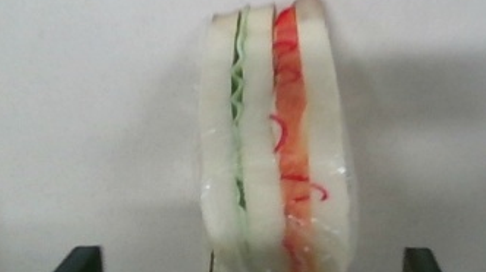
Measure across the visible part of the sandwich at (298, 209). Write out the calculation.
True size: about 4.6 cm
Opposite edges: (202, 214), (353, 207)
Apparent size = sqrt((353 - 202)^2 + (214 - 207)^2) = 151 px
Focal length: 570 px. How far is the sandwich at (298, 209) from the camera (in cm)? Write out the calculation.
Depth = focal length * true size / apparent size = 570 * 4.6 / 151 = 17.4 cm
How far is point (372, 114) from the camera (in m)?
0.247
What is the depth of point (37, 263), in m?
0.258
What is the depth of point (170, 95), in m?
0.245
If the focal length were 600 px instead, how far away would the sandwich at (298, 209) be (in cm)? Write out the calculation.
Depth = focal length * true size / apparent size = 600 * 4.6 / 151 = 18.3 cm
